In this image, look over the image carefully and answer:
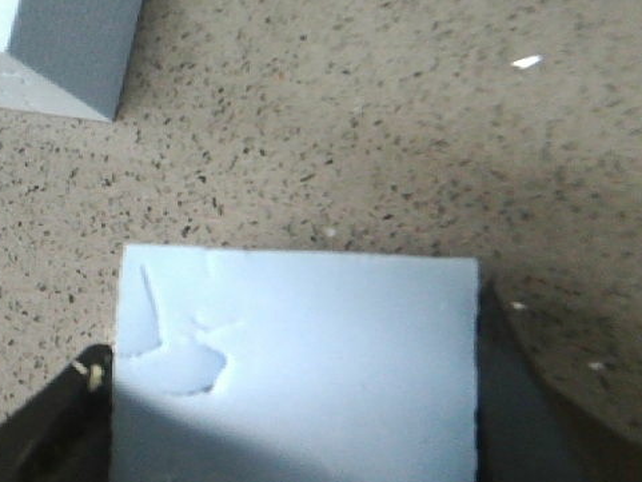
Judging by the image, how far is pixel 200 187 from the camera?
21.2 centimetres

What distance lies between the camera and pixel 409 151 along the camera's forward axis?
203 mm

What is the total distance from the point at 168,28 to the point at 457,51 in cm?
9.8

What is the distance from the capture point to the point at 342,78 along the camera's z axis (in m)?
0.21

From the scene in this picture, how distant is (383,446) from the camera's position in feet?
0.35

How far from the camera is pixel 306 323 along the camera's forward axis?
4.34 inches

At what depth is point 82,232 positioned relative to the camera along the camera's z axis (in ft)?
0.71

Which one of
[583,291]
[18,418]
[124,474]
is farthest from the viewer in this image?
[583,291]

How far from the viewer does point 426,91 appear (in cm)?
20.5

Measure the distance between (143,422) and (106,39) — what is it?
143 millimetres

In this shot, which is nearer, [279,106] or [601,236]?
[601,236]

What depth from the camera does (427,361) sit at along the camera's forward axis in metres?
0.11

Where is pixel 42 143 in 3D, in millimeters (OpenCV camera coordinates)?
(-98, -34, 224)

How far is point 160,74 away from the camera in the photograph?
0.22 meters

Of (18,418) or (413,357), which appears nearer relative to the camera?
(18,418)

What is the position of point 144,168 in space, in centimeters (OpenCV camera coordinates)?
(-5.9, -2.4, 21.6)

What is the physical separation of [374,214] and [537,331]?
0.06 meters

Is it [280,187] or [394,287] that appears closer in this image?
[394,287]

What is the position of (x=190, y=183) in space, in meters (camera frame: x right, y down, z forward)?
(-0.043, -0.019, 0.213)

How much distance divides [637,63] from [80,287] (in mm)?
183

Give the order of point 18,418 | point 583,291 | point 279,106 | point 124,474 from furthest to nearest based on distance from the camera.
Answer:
point 279,106 → point 583,291 → point 124,474 → point 18,418
